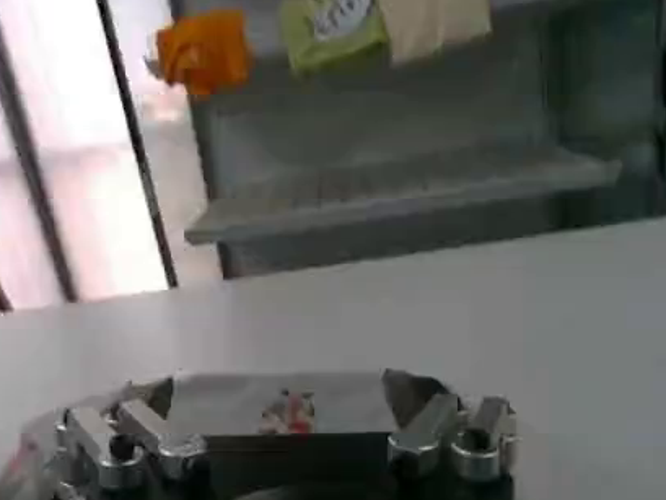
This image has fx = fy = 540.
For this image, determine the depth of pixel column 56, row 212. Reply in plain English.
Close to 184.1 cm.
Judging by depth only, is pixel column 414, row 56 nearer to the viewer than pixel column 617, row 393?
No
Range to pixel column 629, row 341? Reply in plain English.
Close to 40.1 cm.
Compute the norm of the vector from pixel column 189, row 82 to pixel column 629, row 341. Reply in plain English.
94.1 cm or so.
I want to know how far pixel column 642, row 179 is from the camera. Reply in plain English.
I'd say 109.1 cm.
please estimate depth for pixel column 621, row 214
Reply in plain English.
Close to 120.7 cm.
